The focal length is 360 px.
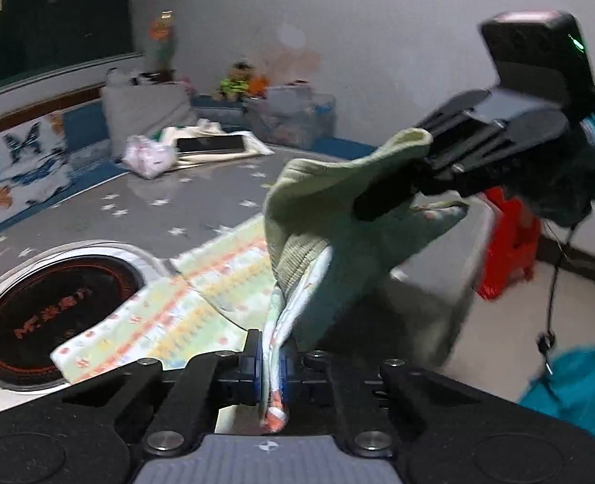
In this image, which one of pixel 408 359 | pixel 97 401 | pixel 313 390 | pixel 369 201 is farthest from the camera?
pixel 408 359

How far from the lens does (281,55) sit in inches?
75.19

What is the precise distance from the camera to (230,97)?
2073mm

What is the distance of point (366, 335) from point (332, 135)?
176.2 cm

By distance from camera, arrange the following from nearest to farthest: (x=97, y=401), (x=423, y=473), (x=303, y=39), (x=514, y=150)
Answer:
(x=423, y=473), (x=97, y=401), (x=514, y=150), (x=303, y=39)

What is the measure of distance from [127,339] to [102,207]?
0.370 meters

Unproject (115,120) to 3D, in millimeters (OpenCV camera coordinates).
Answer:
(-1039, -711, 1782)

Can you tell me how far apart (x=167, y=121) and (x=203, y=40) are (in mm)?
716

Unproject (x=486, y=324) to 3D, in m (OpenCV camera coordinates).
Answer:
(0.765, 0.324, 1.260)

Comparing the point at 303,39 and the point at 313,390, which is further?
the point at 303,39

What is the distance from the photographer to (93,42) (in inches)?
88.54

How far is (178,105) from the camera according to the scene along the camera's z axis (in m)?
2.068

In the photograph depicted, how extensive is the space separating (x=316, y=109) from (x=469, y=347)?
1.329 m

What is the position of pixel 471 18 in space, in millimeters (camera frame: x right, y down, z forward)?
(814, -1018, 1254)

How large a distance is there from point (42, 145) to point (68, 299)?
64.63 inches

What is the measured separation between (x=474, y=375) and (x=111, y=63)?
3115 mm

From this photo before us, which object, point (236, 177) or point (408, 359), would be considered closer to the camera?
point (408, 359)

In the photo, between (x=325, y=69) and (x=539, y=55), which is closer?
(x=539, y=55)

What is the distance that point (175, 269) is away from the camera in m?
0.396

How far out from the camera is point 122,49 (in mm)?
2488

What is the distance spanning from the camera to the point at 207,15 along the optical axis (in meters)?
2.036

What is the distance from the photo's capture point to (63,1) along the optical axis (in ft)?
6.145

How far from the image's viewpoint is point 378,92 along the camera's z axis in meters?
1.705
